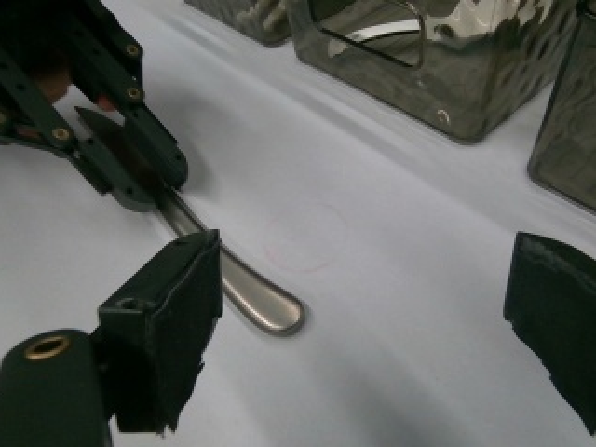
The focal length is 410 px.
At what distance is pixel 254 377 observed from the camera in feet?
0.495

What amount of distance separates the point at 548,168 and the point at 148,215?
0.192m

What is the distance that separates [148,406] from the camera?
68mm

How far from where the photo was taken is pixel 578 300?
71 mm

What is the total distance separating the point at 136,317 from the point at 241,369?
0.098 metres

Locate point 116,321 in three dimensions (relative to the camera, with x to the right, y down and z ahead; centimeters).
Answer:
(-2.8, 1.5, 6.5)

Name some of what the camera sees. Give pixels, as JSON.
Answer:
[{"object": "faint pink ring", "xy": [304, 239]}]

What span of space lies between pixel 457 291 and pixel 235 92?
192mm

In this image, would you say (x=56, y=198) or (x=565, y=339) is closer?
(x=565, y=339)

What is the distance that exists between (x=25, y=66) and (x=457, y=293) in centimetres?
21.9

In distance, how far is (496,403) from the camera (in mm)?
128

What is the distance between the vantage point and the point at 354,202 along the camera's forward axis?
19.2 cm

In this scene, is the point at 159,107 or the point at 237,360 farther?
the point at 159,107

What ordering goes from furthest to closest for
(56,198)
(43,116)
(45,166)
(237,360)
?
(45,166), (56,198), (43,116), (237,360)

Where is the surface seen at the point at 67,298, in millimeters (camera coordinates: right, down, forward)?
(-105, 34, 191)

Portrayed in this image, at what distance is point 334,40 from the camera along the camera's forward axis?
0.233m

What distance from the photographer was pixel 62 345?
64 mm

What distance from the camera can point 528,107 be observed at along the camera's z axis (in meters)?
0.209
